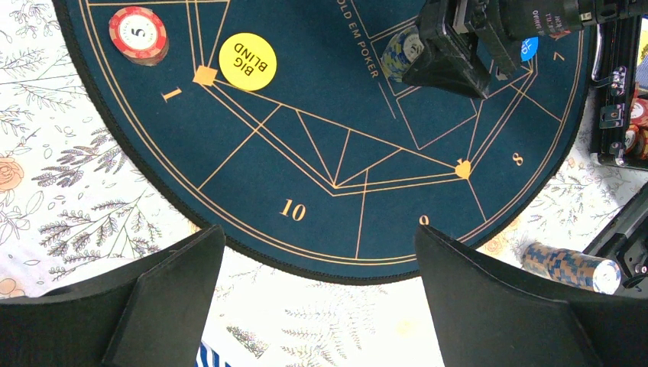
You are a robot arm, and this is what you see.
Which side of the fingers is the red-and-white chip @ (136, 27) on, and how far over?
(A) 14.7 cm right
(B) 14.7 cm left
B
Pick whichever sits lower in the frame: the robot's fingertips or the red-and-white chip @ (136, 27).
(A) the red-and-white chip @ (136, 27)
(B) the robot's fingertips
B
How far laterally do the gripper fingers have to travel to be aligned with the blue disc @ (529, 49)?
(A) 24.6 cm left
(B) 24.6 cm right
B
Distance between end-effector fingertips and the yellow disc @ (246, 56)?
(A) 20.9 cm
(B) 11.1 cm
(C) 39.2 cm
A
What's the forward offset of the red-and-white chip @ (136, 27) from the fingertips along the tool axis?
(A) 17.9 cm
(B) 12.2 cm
A
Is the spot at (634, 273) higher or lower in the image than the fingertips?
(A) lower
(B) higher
A
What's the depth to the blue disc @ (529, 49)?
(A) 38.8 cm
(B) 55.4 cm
A
